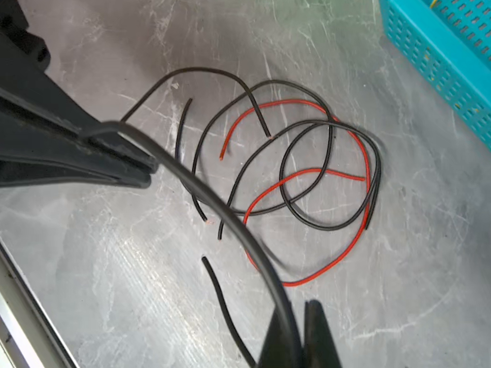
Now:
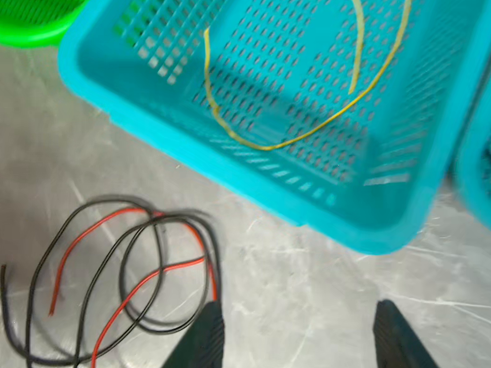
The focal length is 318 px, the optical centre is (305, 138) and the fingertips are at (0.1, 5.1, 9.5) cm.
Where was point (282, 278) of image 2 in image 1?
[435, 235]
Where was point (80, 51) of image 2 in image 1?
out of view
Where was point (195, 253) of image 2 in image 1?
[358, 171]
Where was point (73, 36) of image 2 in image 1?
out of view
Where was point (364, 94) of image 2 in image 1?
out of view
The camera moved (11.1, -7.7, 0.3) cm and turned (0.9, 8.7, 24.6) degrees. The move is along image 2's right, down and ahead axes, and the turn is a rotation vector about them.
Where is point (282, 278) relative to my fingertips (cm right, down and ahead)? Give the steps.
Match in image 1: (435, 235)
Lens distortion: small
Without the rotation = (435, 235) rotated by (-0.9, -8.7, -24.6) degrees = (411, 185)
Shift in x = 411 - 282 = 129 px
Pixels from centre = 411 - 305 = 106 px
Depth = (focal length · move right - pixels from centre · move ahead) / shift = (318 · 11.1 - 106 · 0.3) / 129 = (3529.8 - 31.8) / 129 = 3498 / 129 = 27.1 cm
Right of the camera ≈ -1.9 cm
Down from the camera ≈ 11.1 cm
Offset = (right, down, depth) - fingertips = (-1.9, 11.1, 27.1) - (0.1, 5.1, 9.5) = (-2.0, 6.0, 17.6) cm
Between the fingers? no
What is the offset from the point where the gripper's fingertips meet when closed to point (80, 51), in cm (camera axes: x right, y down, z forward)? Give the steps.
Match in image 1: out of view, so can't triangulate
Depth by eye ≈ 22.1 cm
Right of the camera ≈ -15.7 cm
Down from the camera ≈ -5.7 cm
Offset = (right, down, depth) - fingertips = (-15.7, -5.7, 22.1) - (0.1, 5.1, 9.5) = (-15.8, -10.8, 12.6) cm
Between the fingers? no
